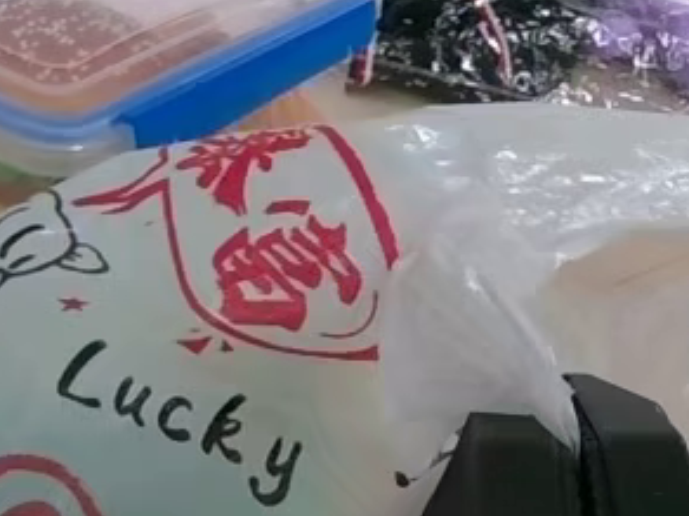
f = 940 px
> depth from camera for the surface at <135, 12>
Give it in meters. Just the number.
0.342
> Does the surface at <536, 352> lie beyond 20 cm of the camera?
No.
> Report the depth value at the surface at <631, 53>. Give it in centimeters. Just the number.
47.8
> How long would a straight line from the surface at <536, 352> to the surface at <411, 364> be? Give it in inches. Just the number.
0.6
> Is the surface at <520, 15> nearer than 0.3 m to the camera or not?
No.
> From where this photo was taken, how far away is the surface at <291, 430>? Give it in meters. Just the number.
0.128
